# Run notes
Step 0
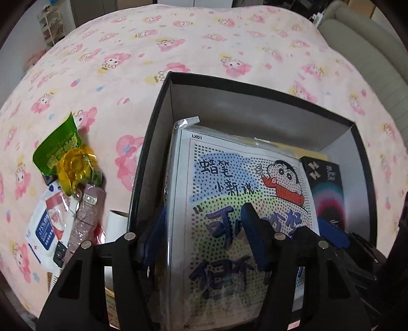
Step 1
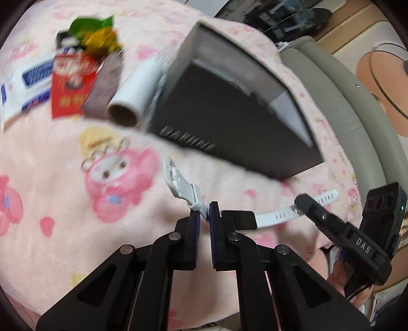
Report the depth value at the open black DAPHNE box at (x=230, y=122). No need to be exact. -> 6 in
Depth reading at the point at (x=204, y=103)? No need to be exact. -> 5 in
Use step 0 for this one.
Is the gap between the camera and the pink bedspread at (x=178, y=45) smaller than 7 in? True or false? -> false
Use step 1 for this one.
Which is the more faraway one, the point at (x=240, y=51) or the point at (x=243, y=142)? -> the point at (x=240, y=51)
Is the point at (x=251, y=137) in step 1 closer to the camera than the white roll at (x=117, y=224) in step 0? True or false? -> false
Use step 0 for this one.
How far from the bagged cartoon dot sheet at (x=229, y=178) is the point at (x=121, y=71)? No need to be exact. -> 13 in
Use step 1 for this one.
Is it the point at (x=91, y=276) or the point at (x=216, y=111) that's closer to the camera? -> the point at (x=91, y=276)
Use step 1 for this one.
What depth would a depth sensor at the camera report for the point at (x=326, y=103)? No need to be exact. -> 26 in
